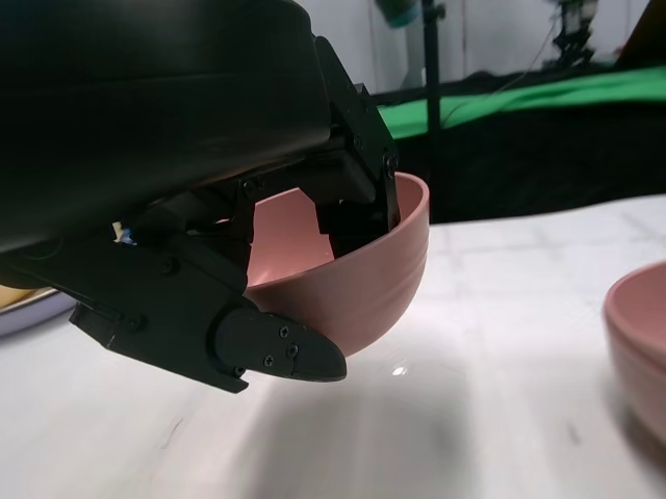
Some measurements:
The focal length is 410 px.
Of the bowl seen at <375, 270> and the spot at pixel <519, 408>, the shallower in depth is the bowl seen at <375, 270>.
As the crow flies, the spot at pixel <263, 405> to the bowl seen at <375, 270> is 0.153 m.
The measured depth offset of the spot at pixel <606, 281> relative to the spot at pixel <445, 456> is 0.129 m.
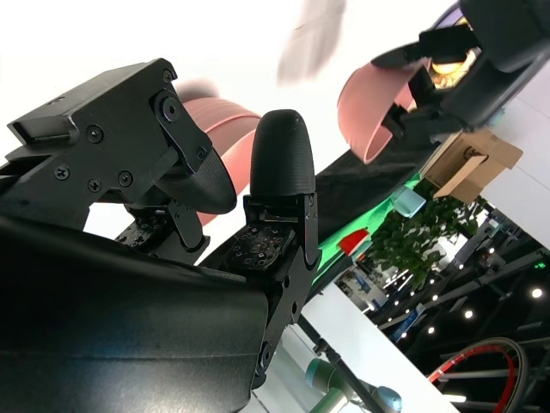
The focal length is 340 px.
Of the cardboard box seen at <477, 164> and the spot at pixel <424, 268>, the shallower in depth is the cardboard box seen at <477, 164>.
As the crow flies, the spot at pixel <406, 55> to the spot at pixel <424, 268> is 4.067 m.
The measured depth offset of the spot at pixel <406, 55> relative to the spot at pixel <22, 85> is 0.114 m.
